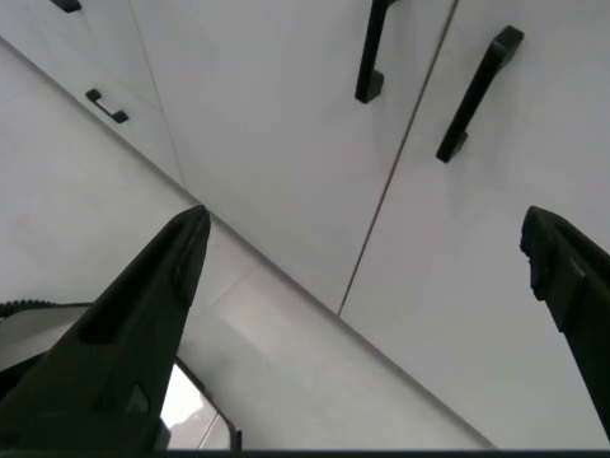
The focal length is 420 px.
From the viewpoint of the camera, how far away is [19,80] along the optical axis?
1.10 meters

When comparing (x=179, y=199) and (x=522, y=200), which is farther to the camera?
(x=179, y=199)

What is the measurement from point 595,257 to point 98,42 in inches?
30.10

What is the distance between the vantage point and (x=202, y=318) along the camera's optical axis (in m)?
0.83

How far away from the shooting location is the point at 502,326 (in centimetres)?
41.3

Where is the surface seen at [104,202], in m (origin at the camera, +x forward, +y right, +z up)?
(0.939, -0.435, 0.056)

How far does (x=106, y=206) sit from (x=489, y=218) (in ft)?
2.76

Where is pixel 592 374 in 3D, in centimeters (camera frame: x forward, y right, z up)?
(8.5, 6.3, -3.2)

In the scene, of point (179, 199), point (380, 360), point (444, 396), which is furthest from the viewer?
point (179, 199)

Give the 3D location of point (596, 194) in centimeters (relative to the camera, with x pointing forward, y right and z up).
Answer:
(25.5, 19.1, 2.3)

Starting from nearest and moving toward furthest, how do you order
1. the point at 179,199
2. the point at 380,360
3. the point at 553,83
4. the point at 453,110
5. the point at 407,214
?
the point at 553,83 → the point at 453,110 → the point at 407,214 → the point at 380,360 → the point at 179,199

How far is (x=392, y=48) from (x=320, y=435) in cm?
65.1

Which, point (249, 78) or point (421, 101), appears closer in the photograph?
point (421, 101)

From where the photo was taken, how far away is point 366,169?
0.41 meters

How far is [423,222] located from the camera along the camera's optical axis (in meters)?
0.40

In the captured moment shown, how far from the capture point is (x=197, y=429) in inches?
20.29

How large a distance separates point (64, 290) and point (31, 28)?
0.53 meters

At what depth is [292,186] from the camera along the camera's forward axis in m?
0.54

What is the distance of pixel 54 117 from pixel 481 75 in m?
1.08

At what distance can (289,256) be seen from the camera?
69.9 centimetres

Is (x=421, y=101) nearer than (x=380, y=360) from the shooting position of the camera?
Yes

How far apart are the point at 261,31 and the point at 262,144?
6.14 inches

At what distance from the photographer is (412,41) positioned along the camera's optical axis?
0.28 metres
